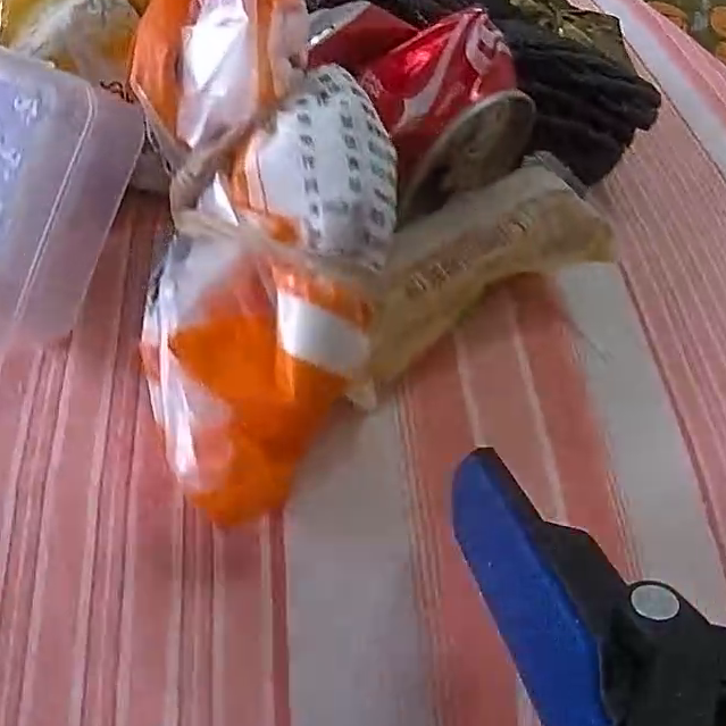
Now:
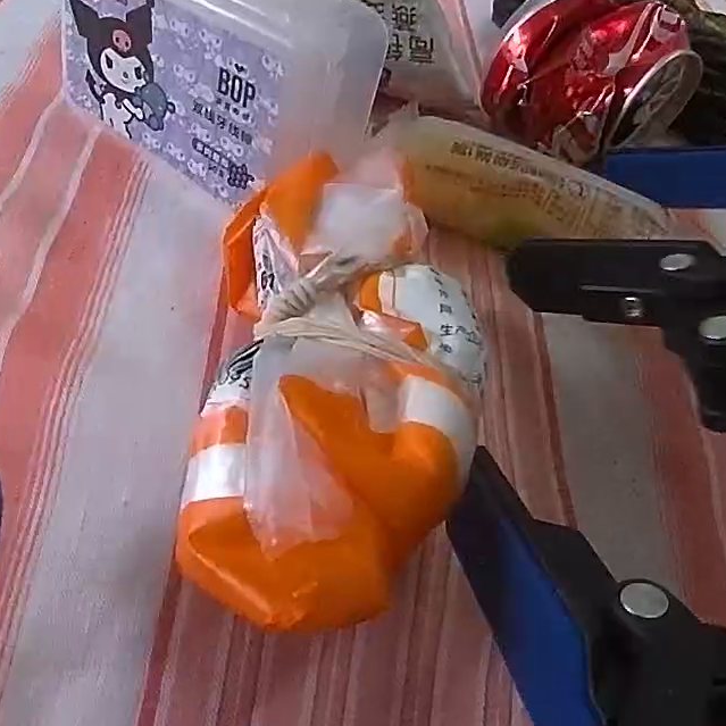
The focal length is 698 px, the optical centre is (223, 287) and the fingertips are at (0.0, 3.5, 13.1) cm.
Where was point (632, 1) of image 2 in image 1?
[443, 19]
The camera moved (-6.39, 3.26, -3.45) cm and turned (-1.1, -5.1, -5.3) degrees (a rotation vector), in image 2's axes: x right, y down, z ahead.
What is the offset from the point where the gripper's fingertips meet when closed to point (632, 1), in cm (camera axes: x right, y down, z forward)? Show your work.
In image 1: (443, 19)
Lens distortion: too large to triangulate
Estimated depth ≈ 21.9 cm
Right of the camera ≈ 15.8 cm
Down from the camera ≈ -11.1 cm
From the fingertips = (right, down, depth) - fingertips = (15.8, -11.1, 21.9) - (0.0, 3.5, 13.1) = (15.8, -14.6, 8.8) cm
Would closing now pinch that exact spot? no
